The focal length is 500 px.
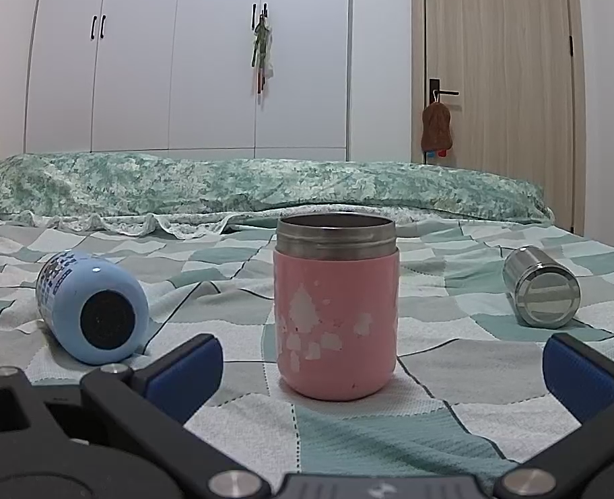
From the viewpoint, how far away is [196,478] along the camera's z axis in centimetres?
6.6

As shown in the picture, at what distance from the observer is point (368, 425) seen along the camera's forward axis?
261 mm

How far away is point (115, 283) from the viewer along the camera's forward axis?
37.0 cm

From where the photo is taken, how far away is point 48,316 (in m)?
0.36

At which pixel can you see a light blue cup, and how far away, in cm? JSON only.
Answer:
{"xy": [92, 307], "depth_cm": 35.4}

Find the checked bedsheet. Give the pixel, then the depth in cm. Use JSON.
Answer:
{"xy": [387, 431], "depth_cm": 24.7}

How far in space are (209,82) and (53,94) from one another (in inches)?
35.13

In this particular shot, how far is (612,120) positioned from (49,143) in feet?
9.42

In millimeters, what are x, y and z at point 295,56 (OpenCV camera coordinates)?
(-71, -914, 2278)

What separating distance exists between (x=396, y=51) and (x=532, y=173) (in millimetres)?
913

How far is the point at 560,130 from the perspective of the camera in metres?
2.28

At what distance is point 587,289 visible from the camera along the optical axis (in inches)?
20.44

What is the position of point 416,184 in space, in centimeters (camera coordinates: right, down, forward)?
(26.1, -15.7, 118.1)

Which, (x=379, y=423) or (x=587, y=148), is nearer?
(x=379, y=423)

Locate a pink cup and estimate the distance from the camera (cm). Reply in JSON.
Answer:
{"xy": [334, 310], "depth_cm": 29.8}

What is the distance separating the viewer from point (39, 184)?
1.25 meters

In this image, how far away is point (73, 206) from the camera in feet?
3.90

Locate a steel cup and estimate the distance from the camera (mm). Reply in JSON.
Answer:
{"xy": [542, 287], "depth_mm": 424}

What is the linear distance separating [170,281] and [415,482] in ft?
1.83

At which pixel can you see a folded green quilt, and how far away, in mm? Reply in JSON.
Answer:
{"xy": [252, 182], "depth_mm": 1209}

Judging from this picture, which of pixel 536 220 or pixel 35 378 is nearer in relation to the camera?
pixel 35 378

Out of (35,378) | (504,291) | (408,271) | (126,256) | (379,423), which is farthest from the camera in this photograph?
(126,256)
